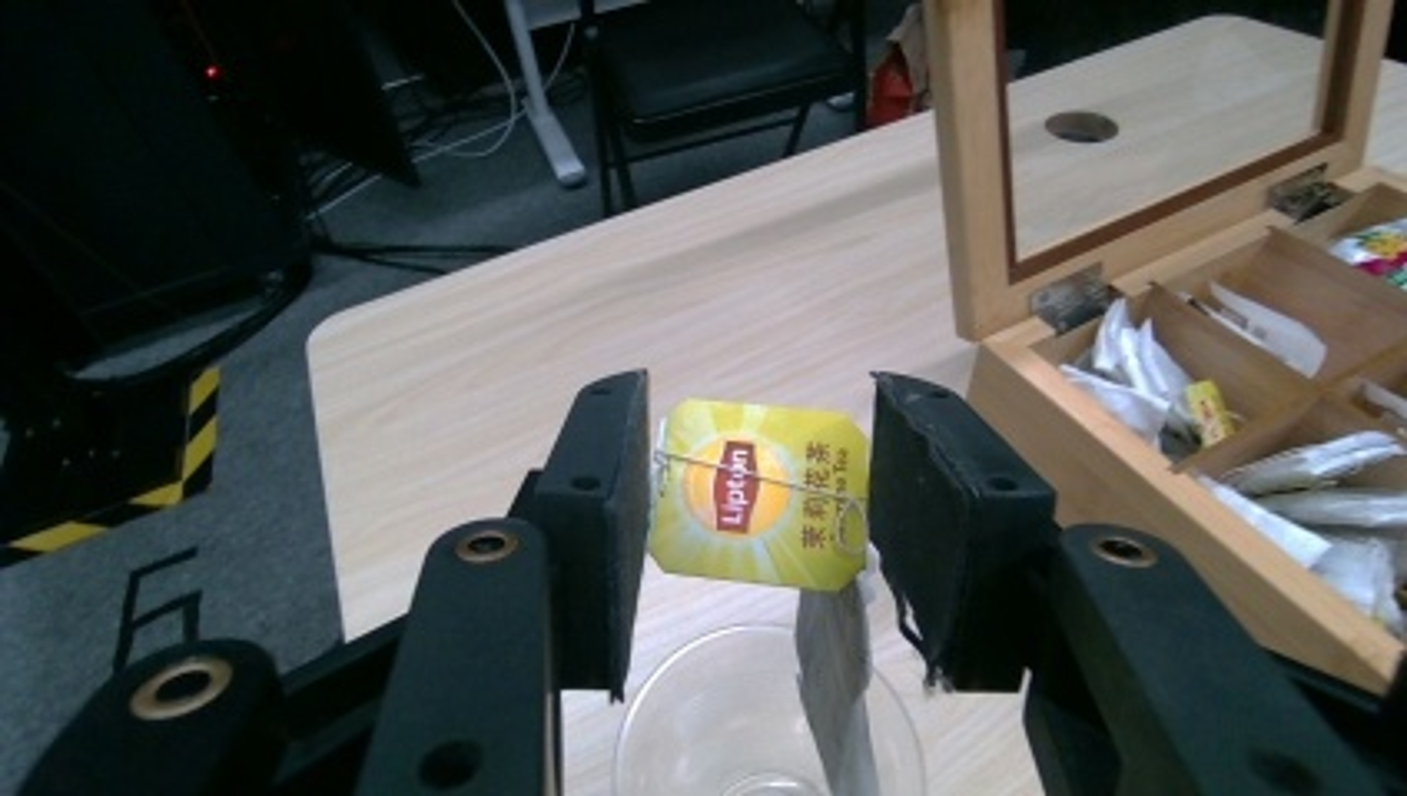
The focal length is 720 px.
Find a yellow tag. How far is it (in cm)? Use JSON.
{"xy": [761, 492], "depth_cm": 10.7}
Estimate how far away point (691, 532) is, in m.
0.104
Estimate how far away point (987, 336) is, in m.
0.286
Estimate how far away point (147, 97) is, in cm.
126.8
